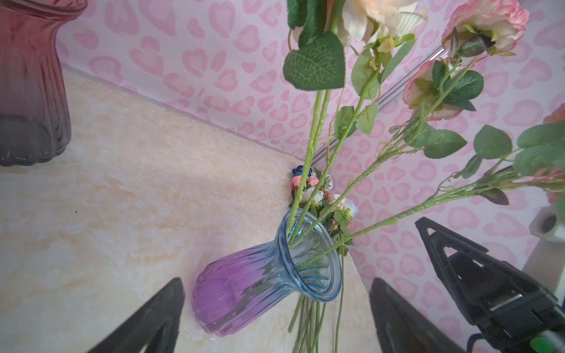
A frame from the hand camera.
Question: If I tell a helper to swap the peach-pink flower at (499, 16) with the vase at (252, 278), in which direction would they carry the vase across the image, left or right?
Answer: right

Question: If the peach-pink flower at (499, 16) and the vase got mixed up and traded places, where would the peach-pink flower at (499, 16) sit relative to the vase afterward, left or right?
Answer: left

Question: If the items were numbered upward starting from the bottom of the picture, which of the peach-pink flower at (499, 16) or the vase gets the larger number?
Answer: the peach-pink flower

